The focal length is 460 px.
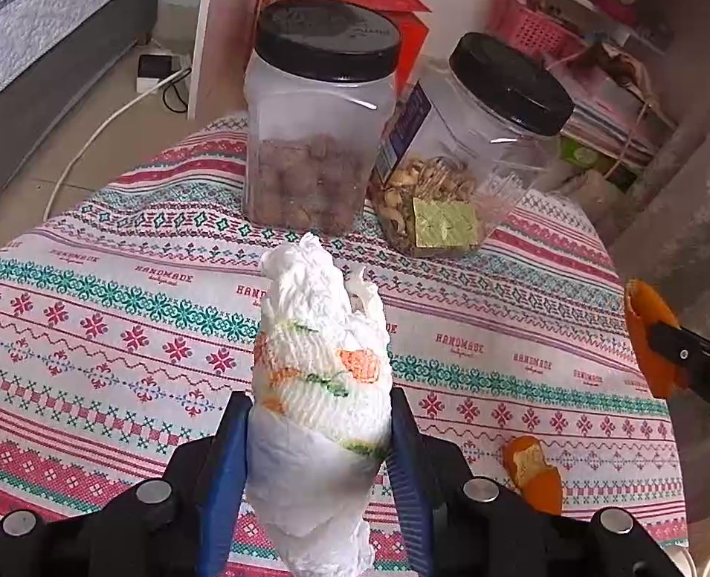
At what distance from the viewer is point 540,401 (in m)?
0.331

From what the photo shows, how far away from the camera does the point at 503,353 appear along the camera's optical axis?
1.111ft

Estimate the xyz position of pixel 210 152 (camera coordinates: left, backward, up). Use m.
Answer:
(0.128, -0.383, 0.122)

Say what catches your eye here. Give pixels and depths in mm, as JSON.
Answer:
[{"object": "crumpled white tissue wad", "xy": [320, 396], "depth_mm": 100}, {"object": "table", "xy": [89, 366], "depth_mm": 237}]

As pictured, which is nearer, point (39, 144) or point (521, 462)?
point (521, 462)

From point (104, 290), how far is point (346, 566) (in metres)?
0.239

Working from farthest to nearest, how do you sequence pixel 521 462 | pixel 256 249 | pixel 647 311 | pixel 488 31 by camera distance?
pixel 488 31, pixel 256 249, pixel 521 462, pixel 647 311

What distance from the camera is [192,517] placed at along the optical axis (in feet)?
0.230

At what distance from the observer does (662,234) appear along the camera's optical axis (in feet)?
2.114

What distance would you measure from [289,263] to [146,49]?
1043 mm

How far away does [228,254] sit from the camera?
31.7 centimetres

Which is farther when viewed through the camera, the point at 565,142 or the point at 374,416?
the point at 565,142

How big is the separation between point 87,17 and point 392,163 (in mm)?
618

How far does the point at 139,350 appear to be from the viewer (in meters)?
0.257

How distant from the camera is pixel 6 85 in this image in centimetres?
43.7

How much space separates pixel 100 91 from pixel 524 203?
0.804 metres

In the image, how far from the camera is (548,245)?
0.445 metres

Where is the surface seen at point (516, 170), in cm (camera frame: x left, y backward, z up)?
(-11.5, -30.3, 8.3)
